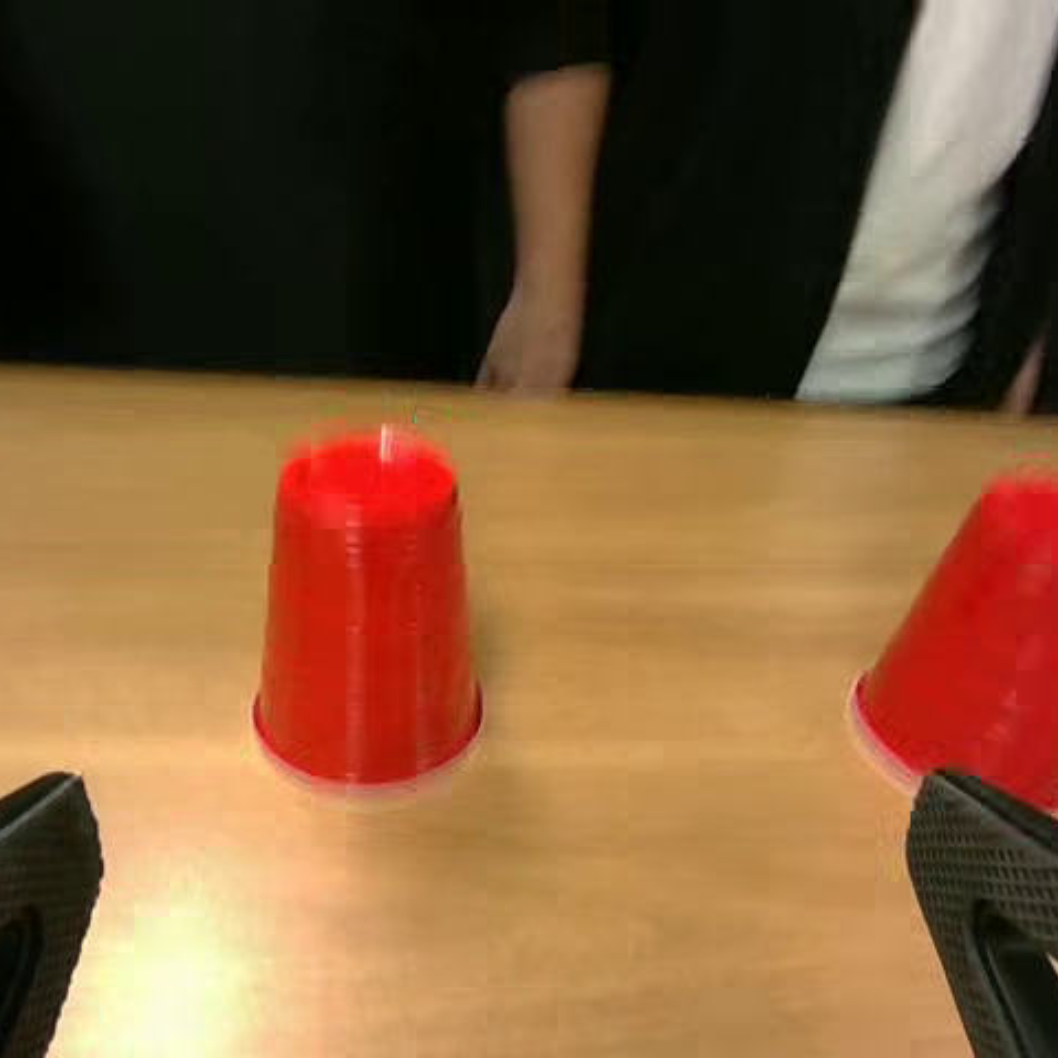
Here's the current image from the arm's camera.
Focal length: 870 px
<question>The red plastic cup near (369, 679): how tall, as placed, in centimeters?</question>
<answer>11.2</answer>
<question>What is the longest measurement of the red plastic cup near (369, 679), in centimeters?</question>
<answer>12.8</answer>
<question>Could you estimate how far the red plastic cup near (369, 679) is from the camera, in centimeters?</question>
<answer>30.0</answer>
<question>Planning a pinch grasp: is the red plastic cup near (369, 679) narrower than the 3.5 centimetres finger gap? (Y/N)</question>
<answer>N.</answer>
